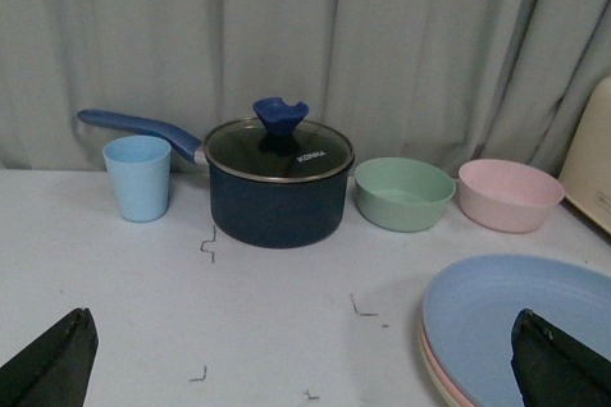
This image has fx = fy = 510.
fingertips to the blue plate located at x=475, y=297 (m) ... 0.429
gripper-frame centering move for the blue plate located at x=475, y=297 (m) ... right by 0.205, down by 0.241
